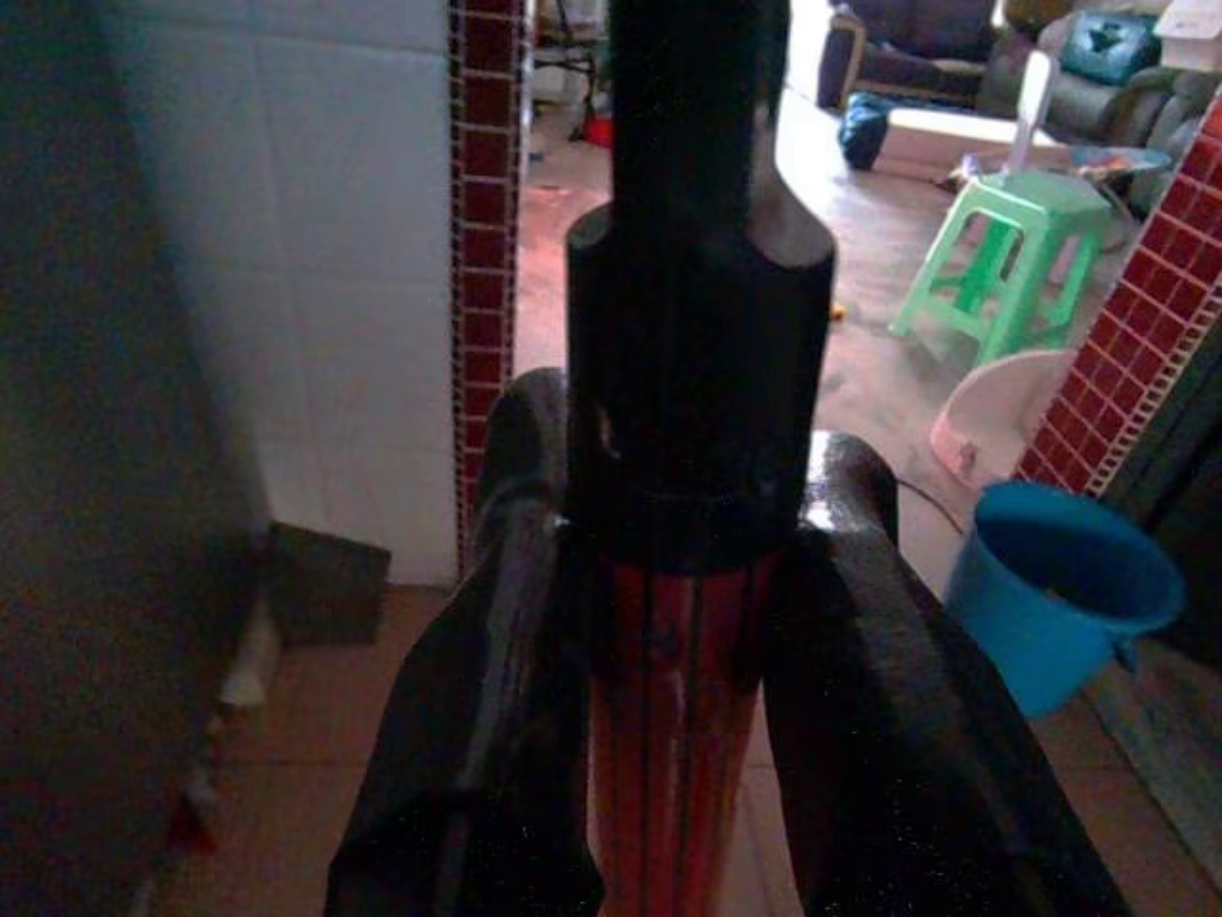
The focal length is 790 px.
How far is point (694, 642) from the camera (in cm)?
8.1
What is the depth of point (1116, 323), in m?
1.171
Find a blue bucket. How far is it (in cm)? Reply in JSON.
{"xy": [1051, 606], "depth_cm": 95.1}
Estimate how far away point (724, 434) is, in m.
0.066
